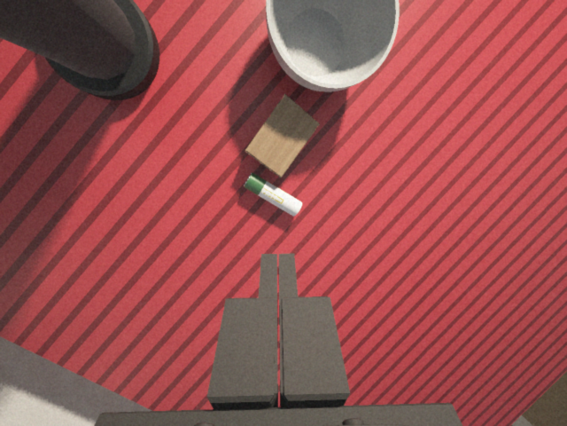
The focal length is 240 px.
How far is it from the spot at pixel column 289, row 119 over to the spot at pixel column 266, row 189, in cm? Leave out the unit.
7
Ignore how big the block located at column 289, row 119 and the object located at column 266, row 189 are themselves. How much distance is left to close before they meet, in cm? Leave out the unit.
1
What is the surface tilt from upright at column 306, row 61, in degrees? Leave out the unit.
90
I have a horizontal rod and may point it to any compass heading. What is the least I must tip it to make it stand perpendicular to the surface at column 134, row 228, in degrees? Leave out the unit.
90
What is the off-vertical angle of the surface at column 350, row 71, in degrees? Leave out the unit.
31
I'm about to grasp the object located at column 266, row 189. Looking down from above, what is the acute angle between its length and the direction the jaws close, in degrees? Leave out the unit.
32
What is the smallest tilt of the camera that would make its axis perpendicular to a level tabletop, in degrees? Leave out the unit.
15
